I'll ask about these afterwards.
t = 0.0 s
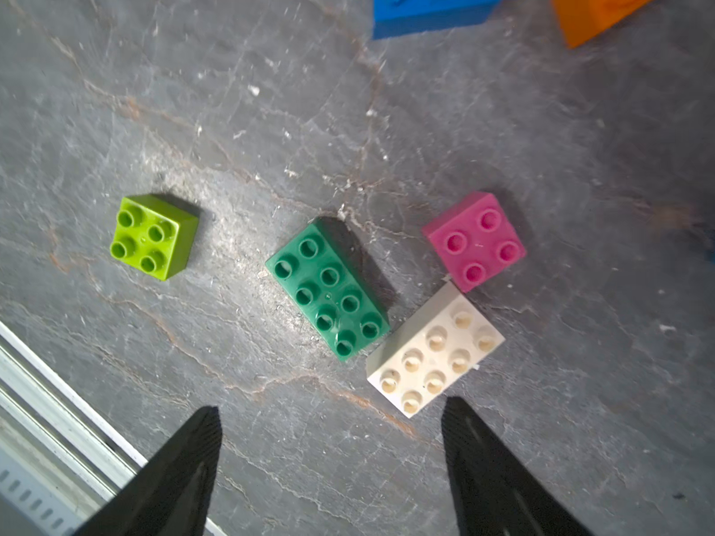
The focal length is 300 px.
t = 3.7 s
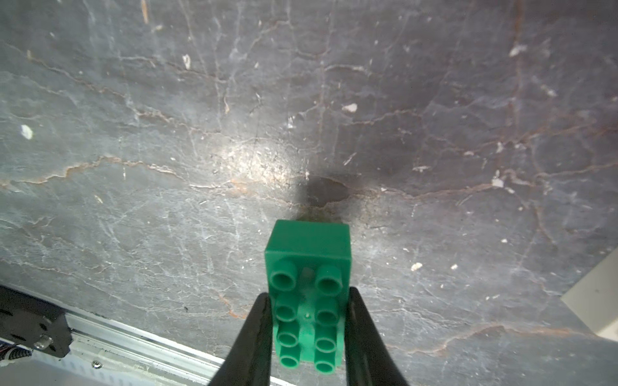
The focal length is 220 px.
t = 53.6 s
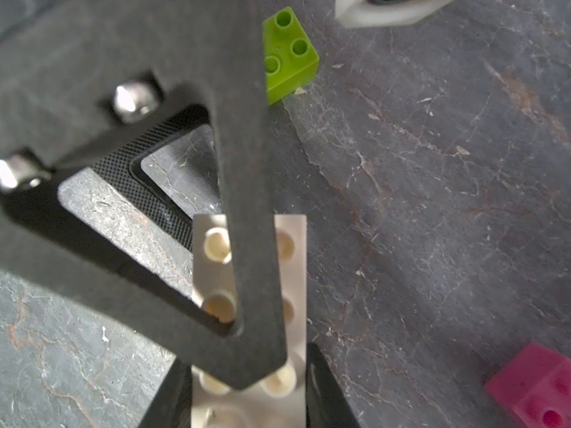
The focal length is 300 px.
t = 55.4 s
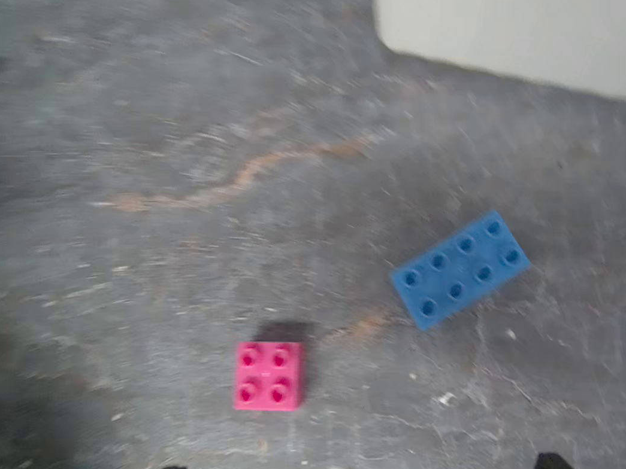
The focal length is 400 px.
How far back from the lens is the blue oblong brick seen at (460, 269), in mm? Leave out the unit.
197
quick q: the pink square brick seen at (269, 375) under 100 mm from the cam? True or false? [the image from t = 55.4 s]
False.
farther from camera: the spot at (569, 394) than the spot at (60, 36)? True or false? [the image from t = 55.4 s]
False.
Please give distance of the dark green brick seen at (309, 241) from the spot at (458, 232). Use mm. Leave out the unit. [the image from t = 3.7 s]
77
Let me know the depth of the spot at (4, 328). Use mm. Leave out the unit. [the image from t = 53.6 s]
155
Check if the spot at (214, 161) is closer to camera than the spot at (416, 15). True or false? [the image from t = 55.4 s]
False.
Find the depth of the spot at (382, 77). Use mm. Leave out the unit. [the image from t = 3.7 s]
84
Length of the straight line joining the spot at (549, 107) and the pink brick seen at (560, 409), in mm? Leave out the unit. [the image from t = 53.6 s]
132
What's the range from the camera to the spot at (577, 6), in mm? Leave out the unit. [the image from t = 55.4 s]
182
